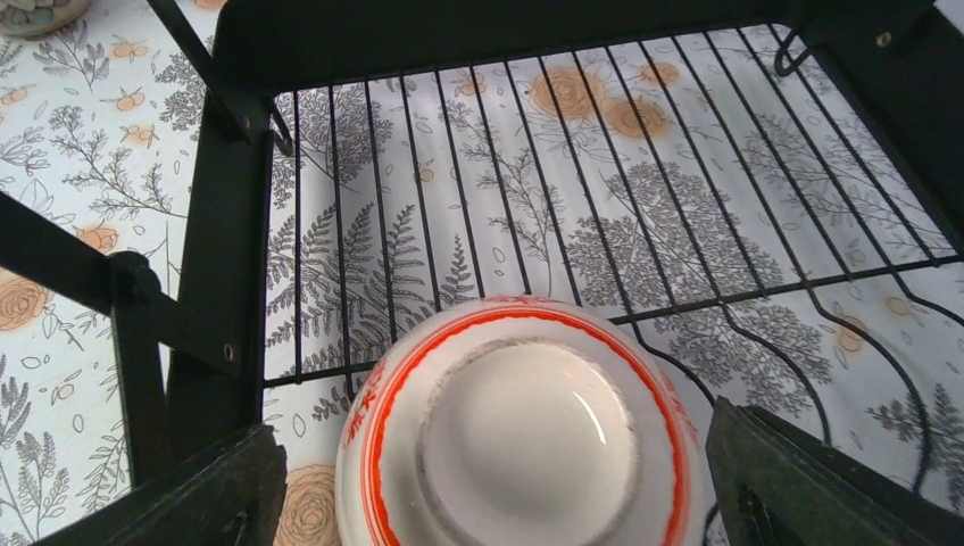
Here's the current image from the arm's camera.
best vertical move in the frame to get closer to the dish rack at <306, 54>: up
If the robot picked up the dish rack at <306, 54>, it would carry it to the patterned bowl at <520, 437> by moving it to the right in the frame.
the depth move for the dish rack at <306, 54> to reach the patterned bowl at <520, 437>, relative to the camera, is closer
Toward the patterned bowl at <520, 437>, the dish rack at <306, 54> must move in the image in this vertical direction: down.
